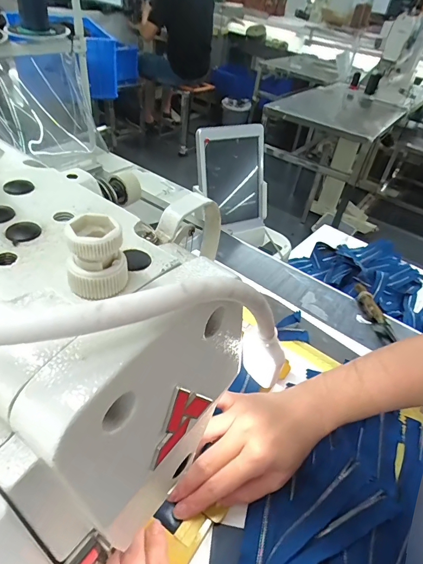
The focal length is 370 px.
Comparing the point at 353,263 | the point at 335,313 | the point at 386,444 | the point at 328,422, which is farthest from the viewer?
the point at 353,263

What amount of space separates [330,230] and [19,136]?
0.90 metres

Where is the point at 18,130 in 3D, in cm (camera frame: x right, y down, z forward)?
(-42.5, -33.3, 80.7)

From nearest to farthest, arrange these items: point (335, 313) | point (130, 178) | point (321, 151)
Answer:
1. point (130, 178)
2. point (335, 313)
3. point (321, 151)

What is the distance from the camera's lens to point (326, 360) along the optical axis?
44.4 cm

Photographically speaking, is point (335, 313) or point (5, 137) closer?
point (335, 313)

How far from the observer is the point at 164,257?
0.460 ft

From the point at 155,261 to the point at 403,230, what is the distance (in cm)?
265.7

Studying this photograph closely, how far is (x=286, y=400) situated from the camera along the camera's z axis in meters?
0.34

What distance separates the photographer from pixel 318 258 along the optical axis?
1.04 metres

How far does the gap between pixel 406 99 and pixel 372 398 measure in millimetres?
2338

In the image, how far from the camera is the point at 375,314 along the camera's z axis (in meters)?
0.51

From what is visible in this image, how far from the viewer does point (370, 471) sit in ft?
1.12

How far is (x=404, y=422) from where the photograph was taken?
39.3cm

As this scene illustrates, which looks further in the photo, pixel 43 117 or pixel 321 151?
pixel 321 151

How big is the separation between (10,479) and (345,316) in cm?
47.1

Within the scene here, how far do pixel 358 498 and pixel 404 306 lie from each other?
2.361ft

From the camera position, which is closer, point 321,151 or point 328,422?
point 328,422

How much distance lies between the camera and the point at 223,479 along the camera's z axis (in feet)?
0.94

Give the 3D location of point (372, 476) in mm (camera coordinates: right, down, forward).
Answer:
(150, 180, 339)

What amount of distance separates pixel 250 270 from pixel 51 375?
0.47 m

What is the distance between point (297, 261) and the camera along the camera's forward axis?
3.403 feet

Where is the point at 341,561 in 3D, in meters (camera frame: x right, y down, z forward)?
(0.102, 0.219, 0.288)
